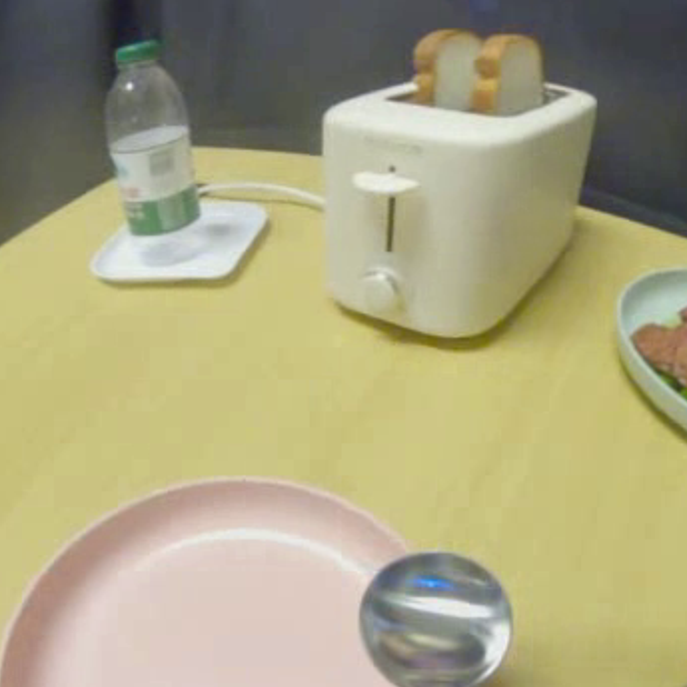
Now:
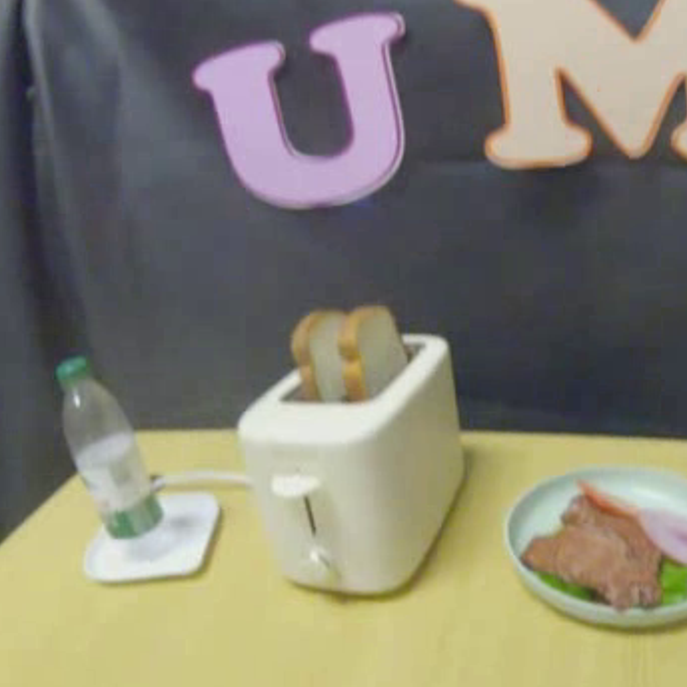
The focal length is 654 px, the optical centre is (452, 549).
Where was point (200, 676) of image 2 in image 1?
[194, 407]
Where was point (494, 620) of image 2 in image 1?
[582, 405]
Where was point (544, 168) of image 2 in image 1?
out of view
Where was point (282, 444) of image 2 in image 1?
[381, 135]
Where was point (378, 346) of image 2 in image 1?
[521, 72]
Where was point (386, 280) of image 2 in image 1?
[535, 36]
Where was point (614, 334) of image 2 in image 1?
out of view
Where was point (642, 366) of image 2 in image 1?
out of view
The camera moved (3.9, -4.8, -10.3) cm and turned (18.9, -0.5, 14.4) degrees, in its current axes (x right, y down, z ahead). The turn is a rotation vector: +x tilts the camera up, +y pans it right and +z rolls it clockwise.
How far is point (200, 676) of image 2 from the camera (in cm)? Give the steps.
Same point in image 1: (194, 407)
Lens distortion: too large to triangulate
Depth: about 47.7 cm
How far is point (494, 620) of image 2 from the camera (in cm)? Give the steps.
Same point in image 1: (582, 405)
Lens distortion: too large to triangulate
Depth: about 50.4 cm
